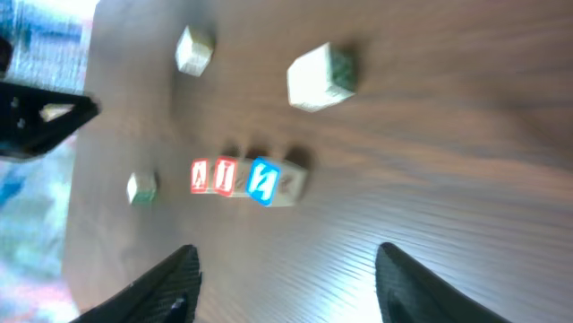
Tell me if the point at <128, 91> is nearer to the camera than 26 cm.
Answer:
no
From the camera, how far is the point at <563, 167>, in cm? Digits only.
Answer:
13.0
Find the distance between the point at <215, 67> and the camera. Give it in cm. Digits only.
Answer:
34.1
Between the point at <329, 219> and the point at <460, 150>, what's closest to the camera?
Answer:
point at <460, 150>
